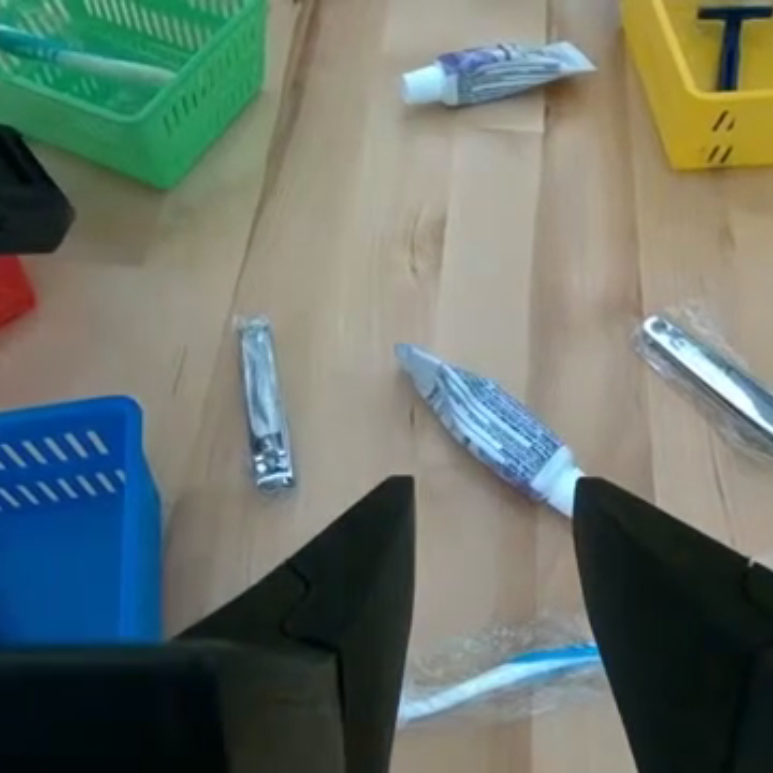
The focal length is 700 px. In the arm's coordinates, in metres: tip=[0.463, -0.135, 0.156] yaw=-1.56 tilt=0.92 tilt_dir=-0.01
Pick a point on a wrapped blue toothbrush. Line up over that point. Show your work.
Wrapped blue toothbrush: pixel (492, 666)
Going straight down, the gripper lands at: (453, 684)
Offset right in the image ≈ 0.014 m
Offset up in the image ≈ 0.006 m
Image right, in the arm's axes = (cos(yaw), sin(yaw)) = (cos(-1.56), sin(-1.56)) = (0.011, -1.000)
Image up, in the arm's axes = (-sin(yaw), cos(yaw)) = (1.000, 0.011)
Move = offset right × image right + offset up × image up = 0.014 × (0.011, -1.000) + 0.006 × (1.000, 0.011) = (0.006, -0.014) m
Target = tip + move = (0.463, -0.135) + (0.006, -0.014) = (0.469, -0.149) m
Length of the move = √(0.006² + (-0.014)²) = 0.015 m
Lined up to begin with (within 0.02 m)? 0.015 < 0.02, so yes
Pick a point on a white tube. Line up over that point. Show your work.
White tube: pixel (482, 419)
Going straight down, the gripper lands at: (453, 684)
Offset right in the image ≈ 0.011 m
Offset up in the image ≈ 0.091 m
Image right, in the arm's axes = (cos(yaw), sin(yaw)) = (cos(-1.56), sin(-1.56)) = (0.011, -1.000)
Image up, in the arm's axes = (-sin(yaw), cos(yaw)) = (1.000, 0.011)
Move = offset right × image right + offset up × image up = 0.011 × (0.011, -1.000) + 0.091 × (1.000, 0.011) = (0.091, -0.010) m
Target = tip + move = (0.463, -0.135) + (0.091, -0.010) = (0.554, -0.145) m
Length of the move = √(0.091² + (-0.010)²) = 0.092 m
Lined up to begin with (within 0.02 m)? 0.092 ≥ 0.02, so no
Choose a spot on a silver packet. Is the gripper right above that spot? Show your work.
Silver packet: pixel (724, 387)
Going straight down, the gripper lands at: (453, 684)
Offset right in the image ≈ 0.112 m
Offset up in the image ≈ 0.112 m
Image right, in the arm's axes = (cos(yaw), sin(yaw)) = (cos(-1.56), sin(-1.56)) = (0.011, -1.000)
Image up, in the arm's axes = (-sin(yaw), cos(yaw)) = (1.000, 0.011)
Move = offset right × image right + offset up × image up = 0.112 × (0.011, -1.000) + 0.112 × (1.000, 0.011) = (0.113, -0.111) m
Target = tip + move = (0.463, -0.135) + (0.113, -0.111) = (0.576, -0.246) m
Length of the move = √(0.113² + (-0.111)²) = 0.158 m
Lined up (within 0.02 m)? 0.158 ≥ 0.02, so no
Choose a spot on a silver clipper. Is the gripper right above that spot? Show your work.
Silver clipper: pixel (258, 402)
Going straight down, the gripper lands at: (453, 684)
Offset right in the image ≈ -0.076 m
Offset up in the image ≈ 0.103 m
Image right, in the arm's axes = (cos(yaw), sin(yaw)) = (cos(-1.56), sin(-1.56)) = (0.011, -1.000)
Image up, in the arm's axes = (-sin(yaw), cos(yaw)) = (1.000, 0.011)
Move = offset right × image right + offset up × image up = -0.076 × (0.011, -1.000) + 0.103 × (1.000, 0.011) = (0.102, 0.077) m
Target = tip + move = (0.463, -0.135) + (0.102, 0.077) = (0.565, -0.058) m
Length of the move = √(0.102² + 0.077²) = 0.128 m
Lined up (within 0.02 m)? 0.128 ≥ 0.02, so no
